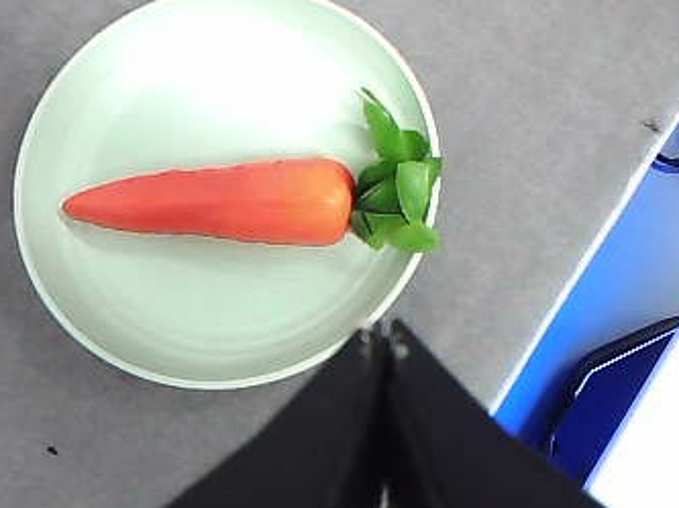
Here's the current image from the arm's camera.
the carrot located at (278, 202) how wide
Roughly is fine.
About 32 mm
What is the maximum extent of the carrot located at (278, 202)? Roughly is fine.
About 139 mm
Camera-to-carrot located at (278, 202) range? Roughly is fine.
About 419 mm
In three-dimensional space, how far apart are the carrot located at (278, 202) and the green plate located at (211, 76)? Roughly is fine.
About 94 mm
